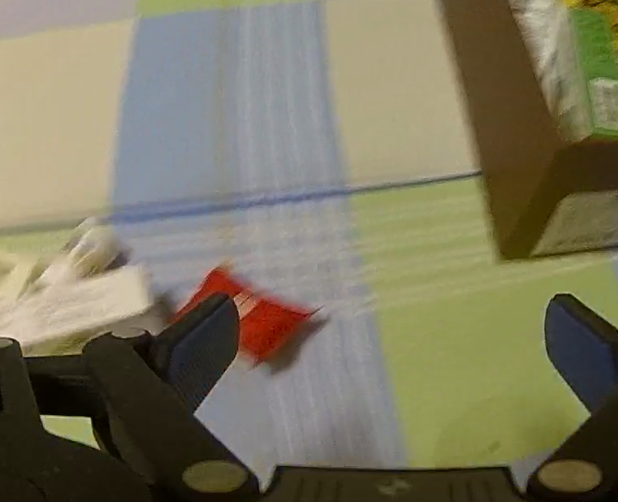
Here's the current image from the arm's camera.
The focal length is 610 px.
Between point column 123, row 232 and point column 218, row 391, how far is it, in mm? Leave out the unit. 111
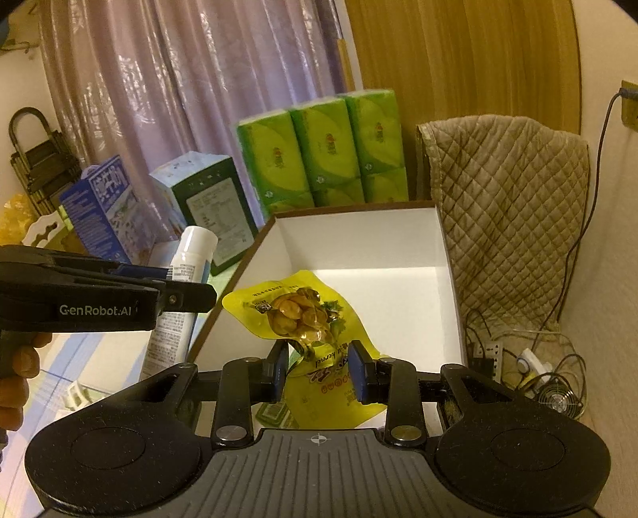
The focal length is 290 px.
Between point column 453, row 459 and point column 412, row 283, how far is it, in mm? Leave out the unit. 411
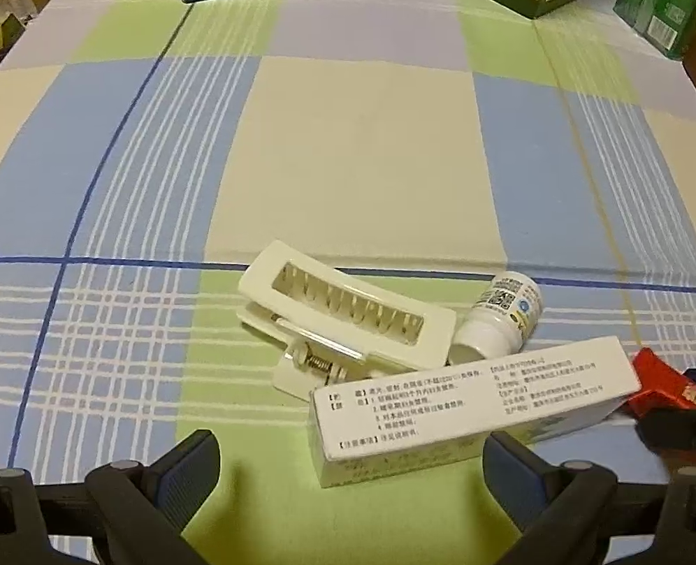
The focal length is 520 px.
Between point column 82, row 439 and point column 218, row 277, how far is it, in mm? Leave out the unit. 95
